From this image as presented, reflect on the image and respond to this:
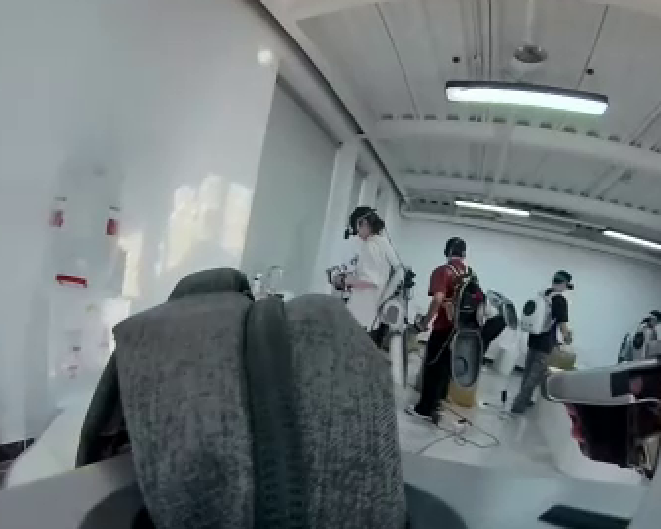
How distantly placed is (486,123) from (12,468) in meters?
4.045

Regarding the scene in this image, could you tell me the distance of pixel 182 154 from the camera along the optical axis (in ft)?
4.450

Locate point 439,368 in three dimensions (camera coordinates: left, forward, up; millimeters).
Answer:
(-977, 2557, -890)

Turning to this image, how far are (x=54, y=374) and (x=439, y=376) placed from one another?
8.913 ft

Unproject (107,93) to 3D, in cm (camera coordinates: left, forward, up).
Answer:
(88.1, 92.7, 74.4)

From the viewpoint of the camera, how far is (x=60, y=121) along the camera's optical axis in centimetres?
77.4

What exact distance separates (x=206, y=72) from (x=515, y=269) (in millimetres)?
4953

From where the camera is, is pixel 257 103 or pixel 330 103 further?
pixel 330 103

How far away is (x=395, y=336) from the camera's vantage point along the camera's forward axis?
212.0cm

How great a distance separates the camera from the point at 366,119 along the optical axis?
318.8 centimetres

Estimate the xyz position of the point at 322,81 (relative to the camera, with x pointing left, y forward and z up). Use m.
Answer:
(0.013, 2.503, 1.643)

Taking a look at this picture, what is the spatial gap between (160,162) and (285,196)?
4.576 ft

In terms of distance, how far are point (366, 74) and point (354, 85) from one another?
0.803 ft

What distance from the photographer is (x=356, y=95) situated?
112.53 inches

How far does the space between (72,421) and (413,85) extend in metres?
3.328

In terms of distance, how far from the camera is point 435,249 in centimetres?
488.7

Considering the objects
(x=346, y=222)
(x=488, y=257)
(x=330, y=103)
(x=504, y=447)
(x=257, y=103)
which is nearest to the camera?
(x=257, y=103)

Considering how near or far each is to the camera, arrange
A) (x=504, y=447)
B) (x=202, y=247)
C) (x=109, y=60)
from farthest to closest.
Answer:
(x=504, y=447) > (x=202, y=247) > (x=109, y=60)

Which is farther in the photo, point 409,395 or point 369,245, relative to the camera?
point 409,395

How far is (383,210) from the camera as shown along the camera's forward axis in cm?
469.0

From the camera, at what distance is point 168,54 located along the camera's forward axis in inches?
45.38

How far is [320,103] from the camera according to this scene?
8.756ft

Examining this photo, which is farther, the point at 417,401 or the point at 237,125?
the point at 417,401
